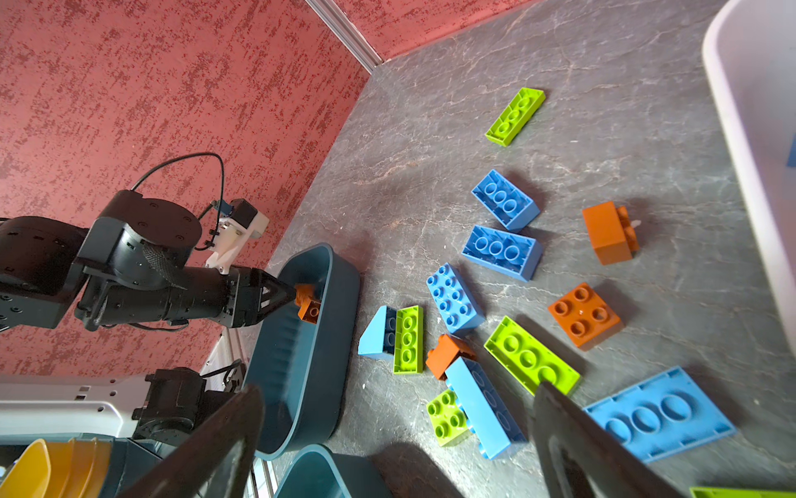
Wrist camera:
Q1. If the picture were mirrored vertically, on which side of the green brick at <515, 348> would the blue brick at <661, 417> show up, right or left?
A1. right

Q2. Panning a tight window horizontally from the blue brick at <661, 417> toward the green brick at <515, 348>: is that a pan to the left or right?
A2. left

